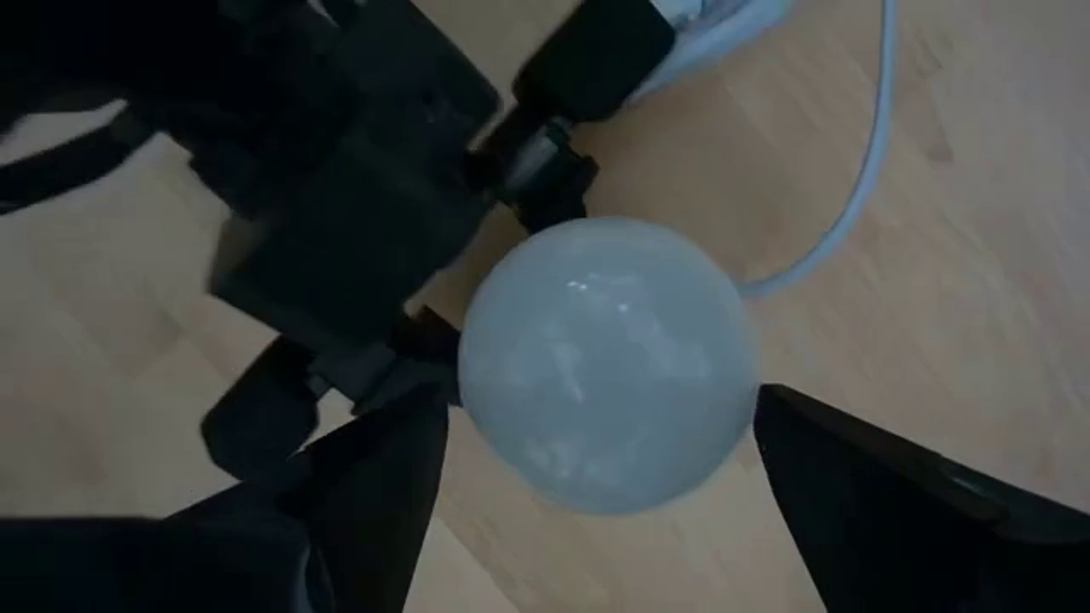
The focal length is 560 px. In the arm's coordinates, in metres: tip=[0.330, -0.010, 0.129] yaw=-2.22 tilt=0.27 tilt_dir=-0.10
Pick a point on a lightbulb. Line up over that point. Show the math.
Lightbulb: pixel (607, 361)
Going straight down, the gripper lands at: (603, 403)
Error right in the image: about 0.001 m
Error up in the image: about 0.012 m
Image right, in the arm's axes = (cos(yaw), sin(yaw)) = (cos(-2.22), sin(-2.22)) = (-0.605, -0.797)
Image up, in the arm's axes = (-sin(yaw), cos(yaw)) = (0.797, -0.605)
Move = error right * image right + error up * image up = 0.001 * (-0.605, -0.797) + 0.012 * (0.797, -0.605) = (0.009, -0.008) m
Target = tip + move = (0.330, -0.010) + (0.009, -0.008) = (0.339, -0.018) m
Length of the move = sqrt(0.009^2 + (-0.008)^2) = 0.012 m
Lined up already (within 0.02 m)? 0.012 < 0.02, so yes
